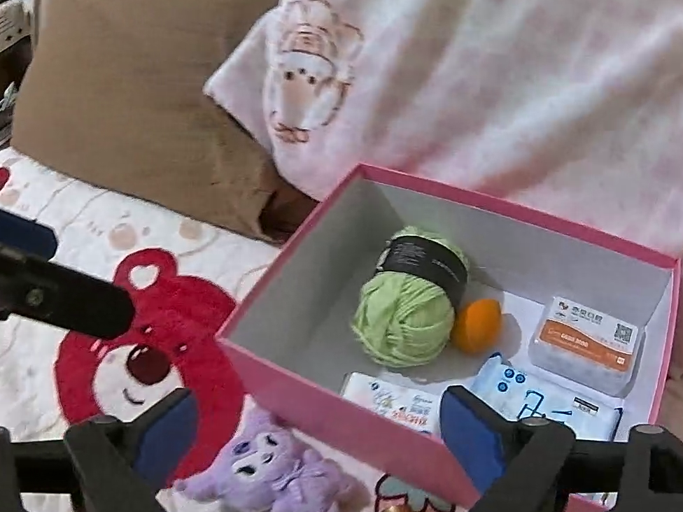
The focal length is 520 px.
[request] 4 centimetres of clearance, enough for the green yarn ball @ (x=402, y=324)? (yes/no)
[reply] No
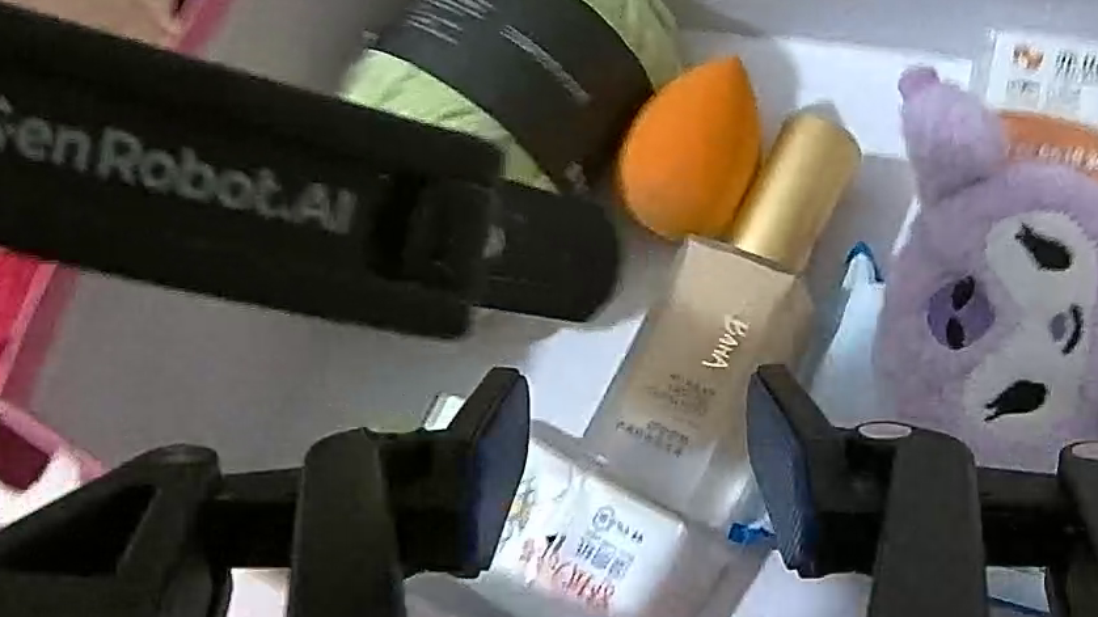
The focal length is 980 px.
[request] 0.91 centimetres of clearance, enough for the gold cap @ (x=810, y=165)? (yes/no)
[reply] No
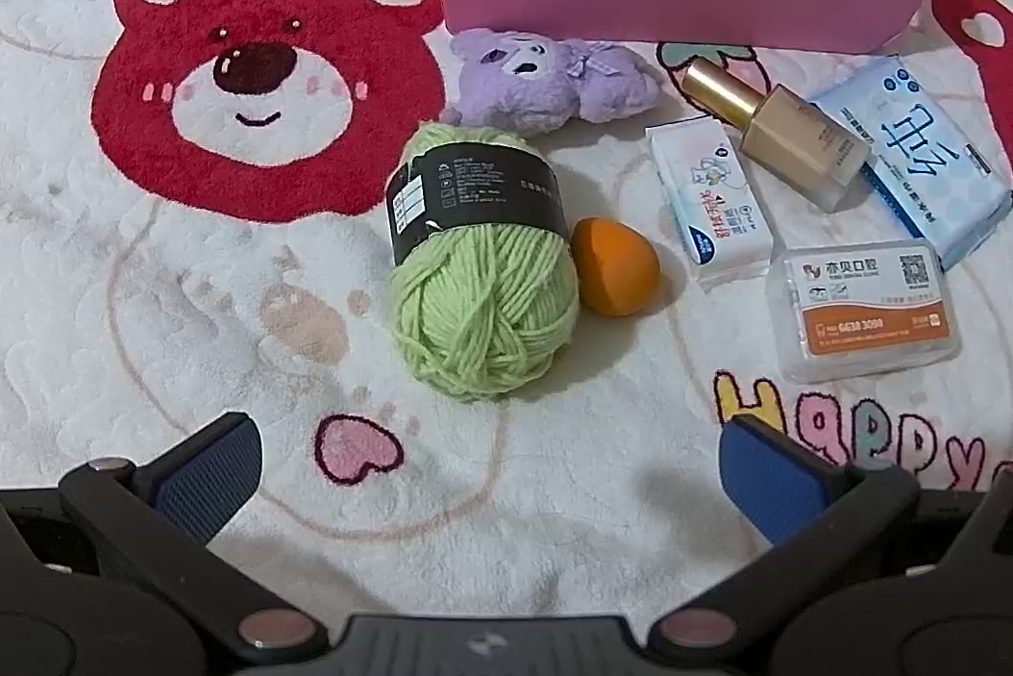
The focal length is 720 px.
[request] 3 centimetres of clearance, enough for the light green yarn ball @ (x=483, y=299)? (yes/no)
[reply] No
